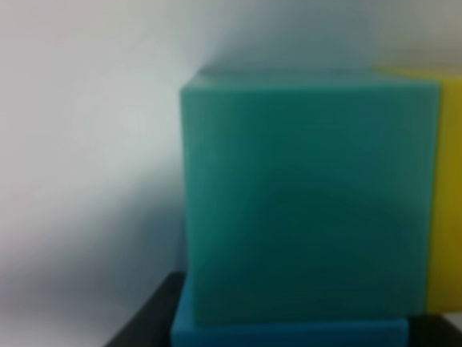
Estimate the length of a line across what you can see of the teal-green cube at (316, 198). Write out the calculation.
Real span ≈ 4.1 cm
Endpoints: (186, 198), (431, 198)
Span in the image = 431 - 186 = 245 px
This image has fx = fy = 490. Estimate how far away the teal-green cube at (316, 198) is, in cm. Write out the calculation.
Distance from the camera = focal length × real span / span in the image = 490 × 4.1 / 245 = 8.2 cm
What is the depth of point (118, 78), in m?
0.113
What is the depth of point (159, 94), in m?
0.115
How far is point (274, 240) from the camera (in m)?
0.082
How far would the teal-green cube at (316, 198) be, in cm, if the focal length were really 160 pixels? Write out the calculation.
Distance from the camera = focal length × real span / span in the image = 160 × 4.1 / 245 = 2.7 cm
